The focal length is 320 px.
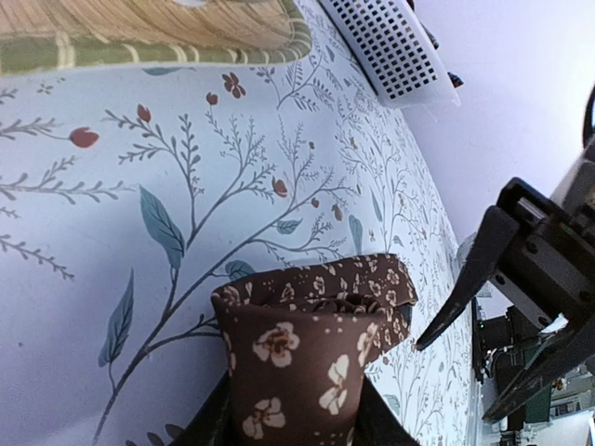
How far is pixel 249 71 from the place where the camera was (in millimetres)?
173

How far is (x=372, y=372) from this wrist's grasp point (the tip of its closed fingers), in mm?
102

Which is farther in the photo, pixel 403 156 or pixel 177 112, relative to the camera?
pixel 403 156

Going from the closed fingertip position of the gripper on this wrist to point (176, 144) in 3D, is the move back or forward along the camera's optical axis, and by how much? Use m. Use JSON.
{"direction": "forward", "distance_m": 0.020}

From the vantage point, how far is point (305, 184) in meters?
0.182

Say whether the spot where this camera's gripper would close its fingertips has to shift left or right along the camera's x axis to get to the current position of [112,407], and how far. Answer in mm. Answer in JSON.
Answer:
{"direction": "left", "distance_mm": 49}

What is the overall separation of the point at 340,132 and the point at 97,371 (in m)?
0.239

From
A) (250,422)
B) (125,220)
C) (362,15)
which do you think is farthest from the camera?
(362,15)

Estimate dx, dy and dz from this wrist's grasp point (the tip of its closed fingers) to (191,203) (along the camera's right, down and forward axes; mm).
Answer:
(-38, -57, 18)

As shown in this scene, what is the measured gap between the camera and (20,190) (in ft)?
0.206

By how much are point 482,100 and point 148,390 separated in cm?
70.2

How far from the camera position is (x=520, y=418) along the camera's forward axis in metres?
0.678

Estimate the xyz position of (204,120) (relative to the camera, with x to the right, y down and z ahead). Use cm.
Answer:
(-3.9, -4.3, 13.1)

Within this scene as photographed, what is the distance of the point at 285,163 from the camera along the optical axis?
0.562 feet

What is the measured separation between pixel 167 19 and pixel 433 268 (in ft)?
1.254

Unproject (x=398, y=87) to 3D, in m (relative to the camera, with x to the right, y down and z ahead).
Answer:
(0.145, -0.183, 0.402)

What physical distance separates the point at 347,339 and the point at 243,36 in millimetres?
151

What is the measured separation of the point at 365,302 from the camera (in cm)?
10.3

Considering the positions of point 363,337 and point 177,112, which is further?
point 177,112

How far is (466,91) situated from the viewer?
21.79 inches

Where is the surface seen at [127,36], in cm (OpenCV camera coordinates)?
(-4.9, -5.4, 7.4)

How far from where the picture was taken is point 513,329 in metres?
0.468

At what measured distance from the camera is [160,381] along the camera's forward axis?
7.9 centimetres

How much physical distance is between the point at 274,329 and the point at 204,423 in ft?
0.099

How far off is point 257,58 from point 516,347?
627 millimetres

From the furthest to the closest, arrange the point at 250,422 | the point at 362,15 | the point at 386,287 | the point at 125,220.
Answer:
the point at 362,15 → the point at 386,287 → the point at 125,220 → the point at 250,422

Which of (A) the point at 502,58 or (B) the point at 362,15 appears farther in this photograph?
(A) the point at 502,58
